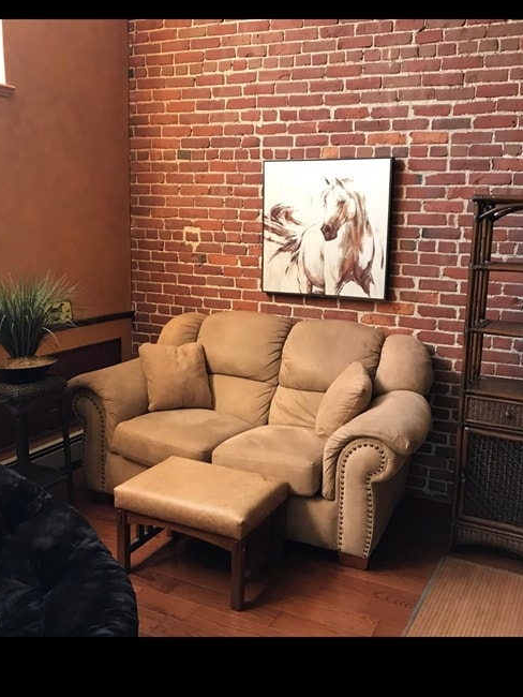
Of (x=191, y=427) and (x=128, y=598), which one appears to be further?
(x=191, y=427)

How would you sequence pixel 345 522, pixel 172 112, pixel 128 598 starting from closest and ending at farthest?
pixel 128 598 < pixel 345 522 < pixel 172 112

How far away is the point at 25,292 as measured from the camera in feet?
10.5

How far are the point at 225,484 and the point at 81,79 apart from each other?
101 inches

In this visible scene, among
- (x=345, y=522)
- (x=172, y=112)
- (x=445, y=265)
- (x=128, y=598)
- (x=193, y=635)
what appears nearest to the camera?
(x=128, y=598)

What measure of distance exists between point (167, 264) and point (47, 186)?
918 mm

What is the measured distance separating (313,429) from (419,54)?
1982 millimetres

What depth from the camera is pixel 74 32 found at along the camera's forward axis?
11.9 feet

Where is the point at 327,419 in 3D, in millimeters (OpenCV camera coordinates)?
(311, 335, 3054)

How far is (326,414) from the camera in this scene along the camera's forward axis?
3.07 metres

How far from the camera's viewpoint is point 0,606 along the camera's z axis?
1572mm

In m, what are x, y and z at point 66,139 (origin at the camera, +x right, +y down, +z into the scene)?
(-1.12, -1.20, 3.70)

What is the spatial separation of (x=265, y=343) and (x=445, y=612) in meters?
1.64

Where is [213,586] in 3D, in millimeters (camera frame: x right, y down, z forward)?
(-198, 985, 2720)

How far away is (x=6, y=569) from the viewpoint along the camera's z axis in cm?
163

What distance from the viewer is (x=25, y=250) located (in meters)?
3.48

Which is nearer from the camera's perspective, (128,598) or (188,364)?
(128,598)

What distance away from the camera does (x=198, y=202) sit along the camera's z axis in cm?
403

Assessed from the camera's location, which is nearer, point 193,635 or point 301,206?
point 193,635

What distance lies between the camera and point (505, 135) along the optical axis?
3102mm

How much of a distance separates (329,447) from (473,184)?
1.52m

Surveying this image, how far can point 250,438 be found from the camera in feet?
10.4

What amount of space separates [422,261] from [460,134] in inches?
25.9
